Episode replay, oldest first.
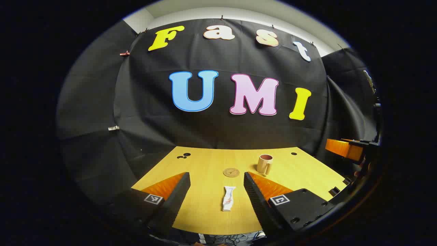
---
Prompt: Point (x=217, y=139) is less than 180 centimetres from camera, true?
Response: yes

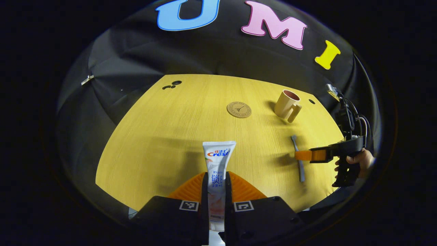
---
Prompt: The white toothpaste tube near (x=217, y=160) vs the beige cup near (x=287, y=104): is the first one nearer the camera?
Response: yes

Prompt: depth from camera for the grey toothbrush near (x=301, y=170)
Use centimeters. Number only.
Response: 22

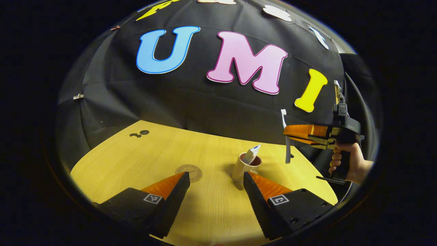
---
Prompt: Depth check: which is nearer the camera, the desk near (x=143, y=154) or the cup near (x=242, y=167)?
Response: cup

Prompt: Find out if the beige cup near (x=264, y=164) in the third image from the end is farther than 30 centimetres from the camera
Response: yes

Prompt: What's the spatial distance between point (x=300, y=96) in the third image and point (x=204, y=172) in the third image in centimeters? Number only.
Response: 63

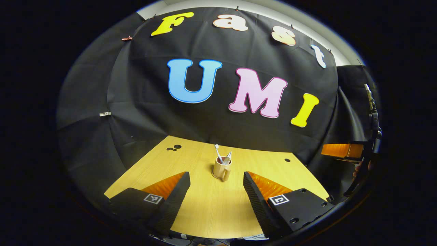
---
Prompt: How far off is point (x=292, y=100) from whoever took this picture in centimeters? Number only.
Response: 61

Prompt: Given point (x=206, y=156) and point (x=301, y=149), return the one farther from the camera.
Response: point (x=301, y=149)

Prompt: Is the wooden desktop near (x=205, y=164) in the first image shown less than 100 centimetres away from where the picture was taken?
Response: yes

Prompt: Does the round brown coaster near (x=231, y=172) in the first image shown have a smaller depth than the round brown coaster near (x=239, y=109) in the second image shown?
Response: no

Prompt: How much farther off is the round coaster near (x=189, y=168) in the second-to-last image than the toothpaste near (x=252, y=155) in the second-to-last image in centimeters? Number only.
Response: 7

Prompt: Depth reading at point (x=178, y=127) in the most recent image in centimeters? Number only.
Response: 77

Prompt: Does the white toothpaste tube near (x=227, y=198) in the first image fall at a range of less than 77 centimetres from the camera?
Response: yes

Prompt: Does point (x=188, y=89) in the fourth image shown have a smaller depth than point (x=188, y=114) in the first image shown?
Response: yes

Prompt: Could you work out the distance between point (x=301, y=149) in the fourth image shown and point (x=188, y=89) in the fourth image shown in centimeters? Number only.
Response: 110

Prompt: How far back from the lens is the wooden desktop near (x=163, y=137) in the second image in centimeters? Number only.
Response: 28

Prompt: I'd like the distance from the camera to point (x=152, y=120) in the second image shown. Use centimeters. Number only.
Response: 31

